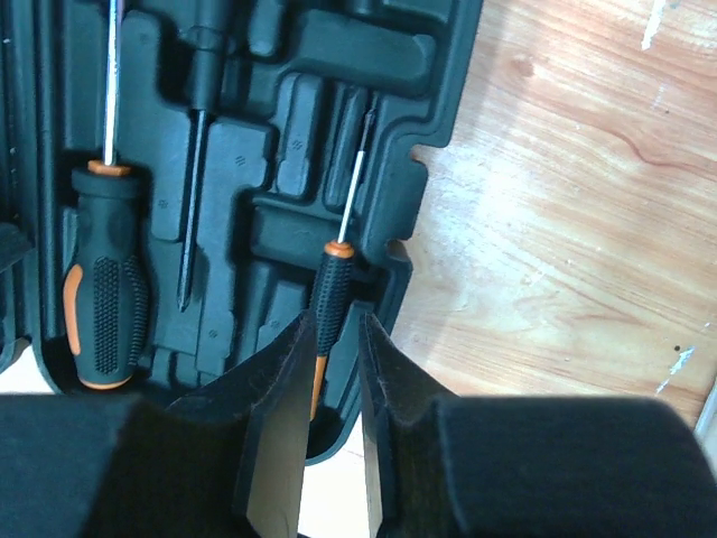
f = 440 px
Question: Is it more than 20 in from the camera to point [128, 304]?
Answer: no

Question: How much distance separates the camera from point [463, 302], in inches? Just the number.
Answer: 7.6

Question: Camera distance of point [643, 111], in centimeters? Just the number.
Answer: 16.1

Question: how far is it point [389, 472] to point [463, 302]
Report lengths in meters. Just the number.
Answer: 0.138

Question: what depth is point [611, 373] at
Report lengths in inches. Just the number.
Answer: 7.7

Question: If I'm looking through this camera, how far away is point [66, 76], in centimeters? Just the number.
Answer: 15.6

